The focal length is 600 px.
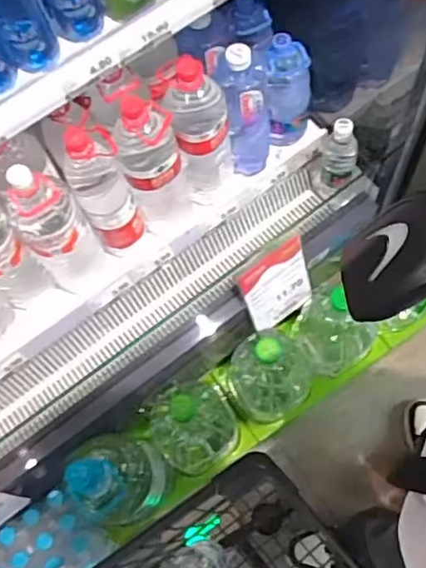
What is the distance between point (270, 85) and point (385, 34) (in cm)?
28.0

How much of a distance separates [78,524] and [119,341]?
36.0cm

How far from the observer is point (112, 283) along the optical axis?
110.4 centimetres

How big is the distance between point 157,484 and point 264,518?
358mm

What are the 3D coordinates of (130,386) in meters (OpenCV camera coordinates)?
(-0.166, 0.206, 1.202)

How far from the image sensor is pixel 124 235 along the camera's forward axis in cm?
104.3

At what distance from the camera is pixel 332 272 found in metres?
1.407

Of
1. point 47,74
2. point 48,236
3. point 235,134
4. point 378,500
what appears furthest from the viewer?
point 378,500

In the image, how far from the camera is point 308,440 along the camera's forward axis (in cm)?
132.3

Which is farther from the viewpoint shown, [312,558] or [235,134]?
[235,134]

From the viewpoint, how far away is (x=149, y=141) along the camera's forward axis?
92.8 centimetres

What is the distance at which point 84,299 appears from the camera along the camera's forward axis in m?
1.128

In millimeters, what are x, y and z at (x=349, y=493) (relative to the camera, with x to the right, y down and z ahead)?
(307, 470, 1316)

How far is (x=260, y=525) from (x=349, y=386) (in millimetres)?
527

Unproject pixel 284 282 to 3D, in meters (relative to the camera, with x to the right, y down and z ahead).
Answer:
(0.139, -0.002, 1.161)

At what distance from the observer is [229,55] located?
0.933 metres

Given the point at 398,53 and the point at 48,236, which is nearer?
the point at 48,236

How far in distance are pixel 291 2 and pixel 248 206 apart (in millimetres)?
360

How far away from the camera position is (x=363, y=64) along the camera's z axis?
1.167m

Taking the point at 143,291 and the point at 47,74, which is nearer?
the point at 47,74

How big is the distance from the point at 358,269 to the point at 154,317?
0.827m

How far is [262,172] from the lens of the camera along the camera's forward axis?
1136mm

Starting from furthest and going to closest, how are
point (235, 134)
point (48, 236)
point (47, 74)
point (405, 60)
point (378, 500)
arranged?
point (378, 500) > point (405, 60) > point (235, 134) > point (48, 236) > point (47, 74)
